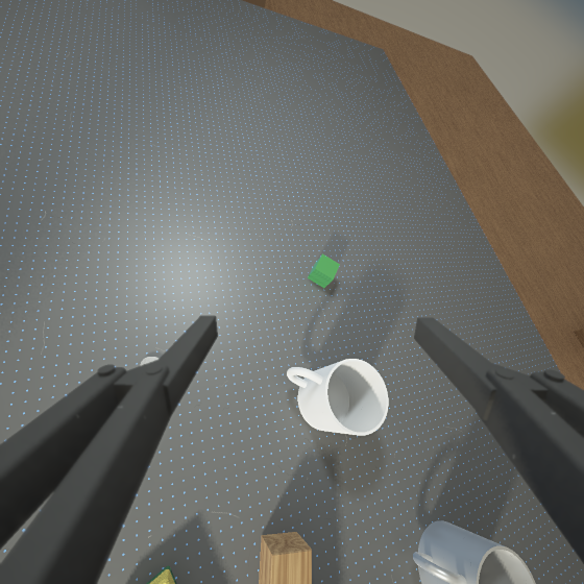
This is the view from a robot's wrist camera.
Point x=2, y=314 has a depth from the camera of 31.0 centimetres.
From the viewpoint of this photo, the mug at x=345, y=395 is 40.0 centimetres away.
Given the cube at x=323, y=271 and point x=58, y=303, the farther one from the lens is the cube at x=323, y=271.
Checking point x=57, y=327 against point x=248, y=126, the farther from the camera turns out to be point x=248, y=126.
